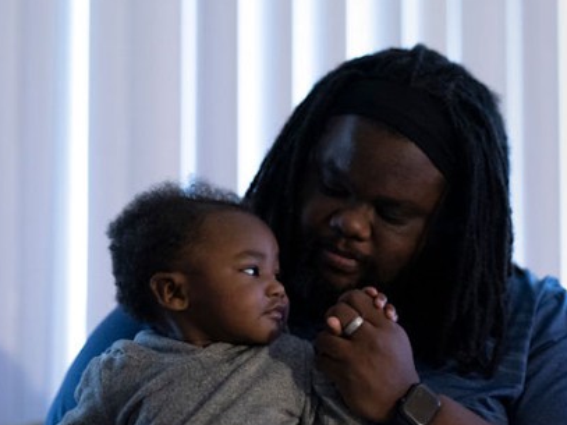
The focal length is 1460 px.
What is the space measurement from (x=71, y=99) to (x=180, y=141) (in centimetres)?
24

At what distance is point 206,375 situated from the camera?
1737 millimetres

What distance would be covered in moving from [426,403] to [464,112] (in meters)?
0.48

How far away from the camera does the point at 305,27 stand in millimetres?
2950

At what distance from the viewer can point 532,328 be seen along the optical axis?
203cm

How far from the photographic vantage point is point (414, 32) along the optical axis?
296 cm

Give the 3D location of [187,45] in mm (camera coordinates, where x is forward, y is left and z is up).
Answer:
(2922, 193, 335)

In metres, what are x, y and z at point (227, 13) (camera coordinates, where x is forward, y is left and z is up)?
(2.90, 0.11, 0.40)

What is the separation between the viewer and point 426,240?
204cm

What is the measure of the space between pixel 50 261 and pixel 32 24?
47 centimetres

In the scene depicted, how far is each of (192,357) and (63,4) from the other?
4.41ft

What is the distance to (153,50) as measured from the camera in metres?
2.89

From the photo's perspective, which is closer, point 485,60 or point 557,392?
point 557,392

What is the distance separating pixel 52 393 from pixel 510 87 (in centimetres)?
112

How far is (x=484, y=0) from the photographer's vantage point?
9.71 ft

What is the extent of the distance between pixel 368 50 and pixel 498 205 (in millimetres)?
933

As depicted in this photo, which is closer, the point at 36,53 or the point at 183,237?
the point at 183,237

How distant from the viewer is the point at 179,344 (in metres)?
1.79

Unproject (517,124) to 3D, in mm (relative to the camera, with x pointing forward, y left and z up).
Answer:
(2986, -479, 180)

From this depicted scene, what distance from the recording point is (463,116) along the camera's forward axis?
2044mm

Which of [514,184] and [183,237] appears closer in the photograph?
[183,237]
